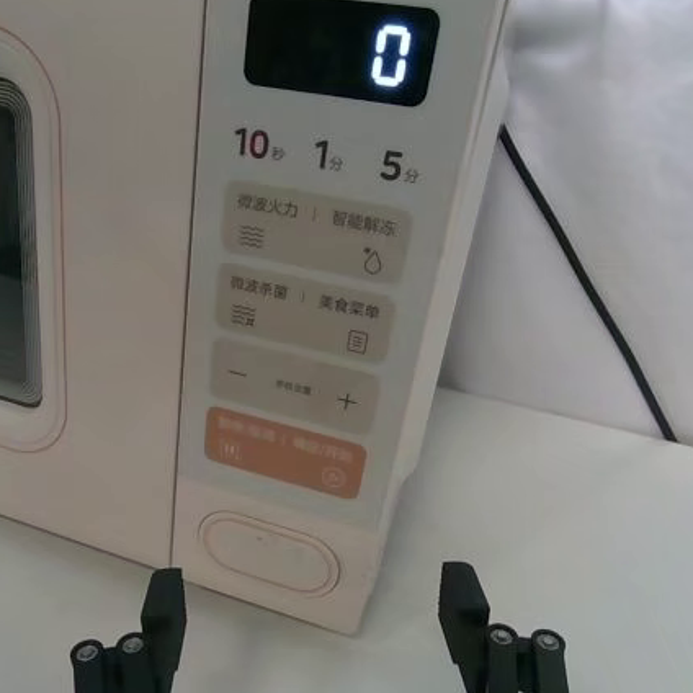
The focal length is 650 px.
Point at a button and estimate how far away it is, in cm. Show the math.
Pixel: (268, 551)
Opposite edges: (200, 529), (337, 577)
Apparent size = √((337 − 200)² + (577 − 529)²) = 145 px
True size ≈ 5.6 cm
Depth = focal length × true size / apparent size = 650 × 5.6 / 145 = 25.1 cm
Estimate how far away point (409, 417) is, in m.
0.21
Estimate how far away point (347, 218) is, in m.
0.19
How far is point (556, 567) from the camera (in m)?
0.33
